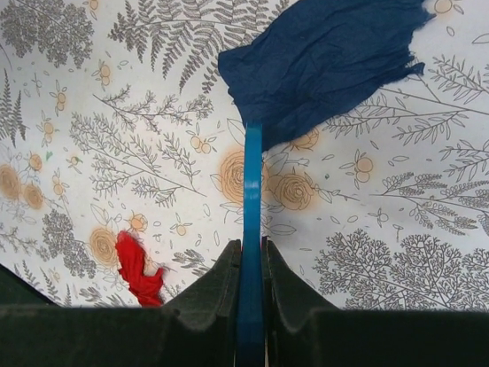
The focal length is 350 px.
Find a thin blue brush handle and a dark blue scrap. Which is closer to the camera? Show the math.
Thin blue brush handle: pixel (250, 325), depth ~ 10.9 cm
Dark blue scrap: pixel (337, 46), depth ~ 20.7 cm
Compare the depths: 10.9 < 20.7
Closer: thin blue brush handle
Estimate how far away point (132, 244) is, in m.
0.313
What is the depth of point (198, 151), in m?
0.274
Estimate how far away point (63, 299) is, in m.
0.389
